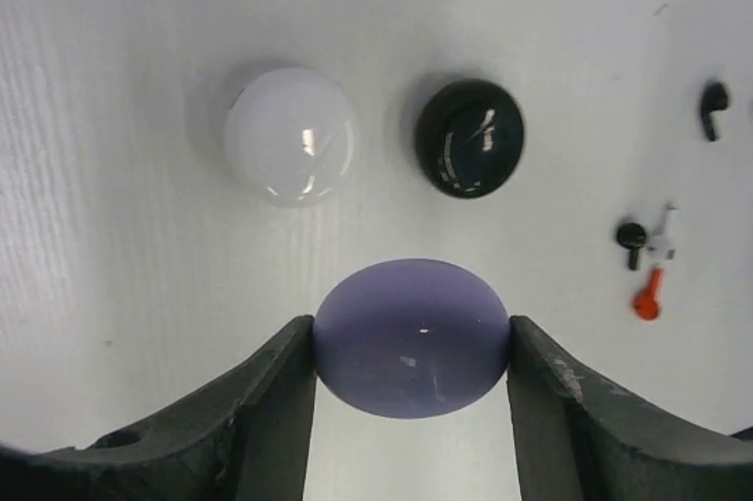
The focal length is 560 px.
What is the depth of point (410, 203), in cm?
24.0
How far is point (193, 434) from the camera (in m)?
0.08
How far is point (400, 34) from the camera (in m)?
0.21
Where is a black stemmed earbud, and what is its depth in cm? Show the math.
Location: (715, 99)
Endpoints: (715, 82), (715, 140)
Size in pixels = 140 − 82 = 58 px
True size ≈ 3.2 cm
Depth = focal length × true size / size in pixels = 560 × 3.2 / 58 = 30.9 cm
